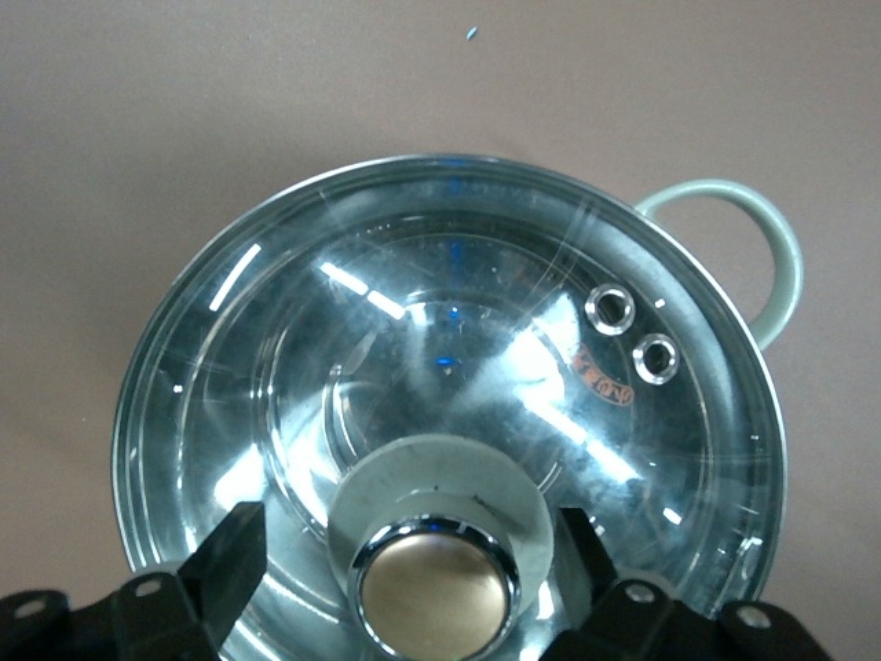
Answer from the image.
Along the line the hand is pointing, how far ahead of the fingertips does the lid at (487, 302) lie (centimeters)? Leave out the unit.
11.4

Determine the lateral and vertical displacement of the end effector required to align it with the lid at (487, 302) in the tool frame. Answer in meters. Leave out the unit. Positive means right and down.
0.032, -0.070

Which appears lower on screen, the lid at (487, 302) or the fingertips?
the fingertips

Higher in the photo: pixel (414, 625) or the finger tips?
the finger tips

